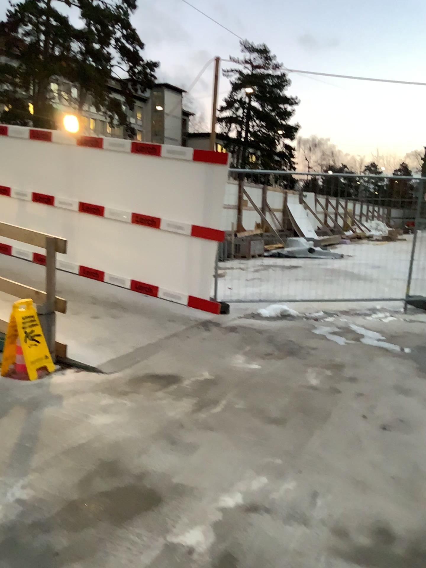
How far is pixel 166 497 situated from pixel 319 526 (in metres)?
0.76

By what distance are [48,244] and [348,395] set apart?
282cm

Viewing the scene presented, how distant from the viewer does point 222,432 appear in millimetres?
3111

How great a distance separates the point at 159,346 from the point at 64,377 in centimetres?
117

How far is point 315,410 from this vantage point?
11.6 feet

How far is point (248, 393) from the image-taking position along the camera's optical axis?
12.5ft

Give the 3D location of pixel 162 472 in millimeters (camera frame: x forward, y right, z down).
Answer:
(2605, -277, 1077)

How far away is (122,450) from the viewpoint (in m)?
2.81

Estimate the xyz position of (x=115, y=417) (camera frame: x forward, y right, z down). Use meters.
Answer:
(3.24, -0.67, 0.96)

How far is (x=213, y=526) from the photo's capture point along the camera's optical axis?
2199 mm

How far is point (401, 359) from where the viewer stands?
4.84 meters

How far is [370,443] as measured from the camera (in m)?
3.09

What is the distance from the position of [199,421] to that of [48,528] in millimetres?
1316

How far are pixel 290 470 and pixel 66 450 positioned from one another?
131cm

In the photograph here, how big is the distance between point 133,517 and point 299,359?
2.80m

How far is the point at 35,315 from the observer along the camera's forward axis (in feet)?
14.3

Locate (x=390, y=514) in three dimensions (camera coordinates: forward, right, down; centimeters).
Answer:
(238, 90, 120)

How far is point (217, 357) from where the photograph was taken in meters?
4.66
